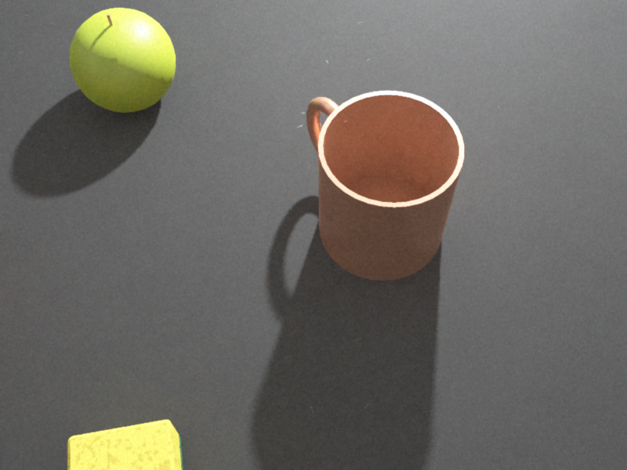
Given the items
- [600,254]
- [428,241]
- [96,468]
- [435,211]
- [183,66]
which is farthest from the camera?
[183,66]

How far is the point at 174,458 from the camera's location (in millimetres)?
413

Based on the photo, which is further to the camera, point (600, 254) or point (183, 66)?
point (183, 66)

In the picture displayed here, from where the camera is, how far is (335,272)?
50.8cm

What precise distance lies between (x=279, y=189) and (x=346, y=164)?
0.059 meters

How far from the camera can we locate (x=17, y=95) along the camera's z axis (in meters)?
0.597

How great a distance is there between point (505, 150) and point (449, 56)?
107 millimetres

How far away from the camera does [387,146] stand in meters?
0.514

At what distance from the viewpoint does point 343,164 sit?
516 mm

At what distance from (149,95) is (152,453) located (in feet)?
0.902

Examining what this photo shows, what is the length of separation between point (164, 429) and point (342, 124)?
0.223 metres

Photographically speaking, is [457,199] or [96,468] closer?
[96,468]

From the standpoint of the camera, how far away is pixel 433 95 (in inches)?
23.27

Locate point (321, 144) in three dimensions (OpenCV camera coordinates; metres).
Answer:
(0.005, -0.057, 0.446)

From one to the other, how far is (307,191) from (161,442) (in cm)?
21.9

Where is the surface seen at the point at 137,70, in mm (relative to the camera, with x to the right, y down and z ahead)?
(-131, -123, 533)

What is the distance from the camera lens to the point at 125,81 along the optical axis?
53.3 centimetres

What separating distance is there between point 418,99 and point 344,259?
120 millimetres

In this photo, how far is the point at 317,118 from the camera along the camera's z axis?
20.00 inches

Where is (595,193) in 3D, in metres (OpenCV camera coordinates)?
(0.213, -0.031, 0.539)

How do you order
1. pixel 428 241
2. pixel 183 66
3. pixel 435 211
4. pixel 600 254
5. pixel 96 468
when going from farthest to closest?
pixel 183 66
pixel 600 254
pixel 428 241
pixel 435 211
pixel 96 468

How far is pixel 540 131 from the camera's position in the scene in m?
0.570
